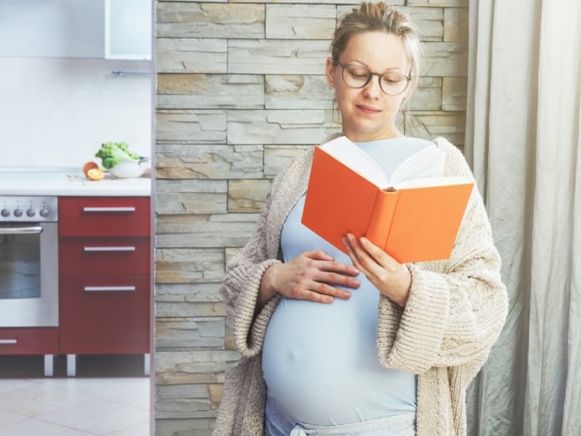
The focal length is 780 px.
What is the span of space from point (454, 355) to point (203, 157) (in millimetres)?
1264

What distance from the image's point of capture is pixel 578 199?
1.84m

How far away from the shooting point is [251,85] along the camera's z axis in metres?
2.29

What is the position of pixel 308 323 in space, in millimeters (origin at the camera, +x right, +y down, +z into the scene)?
(31, 177, 1315)

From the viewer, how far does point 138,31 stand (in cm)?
405

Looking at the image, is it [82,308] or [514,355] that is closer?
[514,355]

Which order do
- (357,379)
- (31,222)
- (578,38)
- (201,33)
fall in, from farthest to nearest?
(31,222)
(201,33)
(578,38)
(357,379)

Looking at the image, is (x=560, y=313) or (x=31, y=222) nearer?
(x=560, y=313)

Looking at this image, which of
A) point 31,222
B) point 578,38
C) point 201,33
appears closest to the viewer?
point 578,38

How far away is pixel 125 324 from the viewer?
386cm

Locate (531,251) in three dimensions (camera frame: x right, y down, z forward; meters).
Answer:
(0.65, 0.09, 2.11)

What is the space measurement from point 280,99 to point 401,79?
99 centimetres

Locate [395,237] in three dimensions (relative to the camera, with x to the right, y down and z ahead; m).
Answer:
(0.15, 0.03, 1.12)

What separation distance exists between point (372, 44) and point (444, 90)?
41.1 inches

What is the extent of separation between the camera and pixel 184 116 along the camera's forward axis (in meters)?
2.29

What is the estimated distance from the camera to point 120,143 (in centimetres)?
423

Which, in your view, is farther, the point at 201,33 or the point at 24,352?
the point at 24,352

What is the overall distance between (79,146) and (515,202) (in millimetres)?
2949

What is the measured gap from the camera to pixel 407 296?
1.19 meters

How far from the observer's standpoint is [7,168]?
4374mm

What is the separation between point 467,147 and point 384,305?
119cm

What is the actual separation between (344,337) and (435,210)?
0.98 feet

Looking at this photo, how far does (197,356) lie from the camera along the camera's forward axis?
7.79 feet
